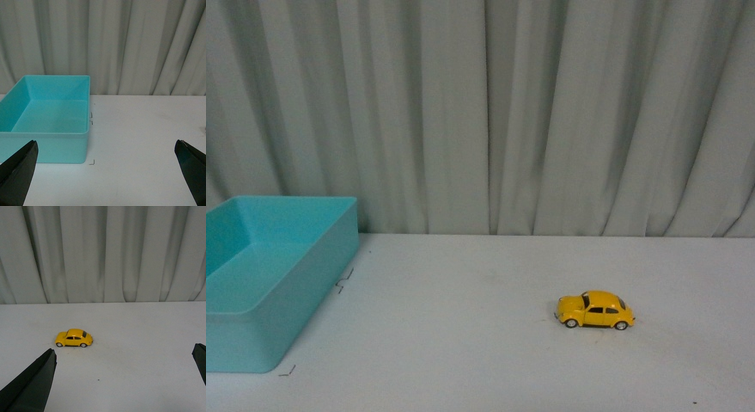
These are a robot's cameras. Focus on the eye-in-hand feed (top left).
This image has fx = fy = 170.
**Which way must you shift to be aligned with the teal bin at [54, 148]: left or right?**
left

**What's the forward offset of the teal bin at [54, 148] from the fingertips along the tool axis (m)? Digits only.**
0.194

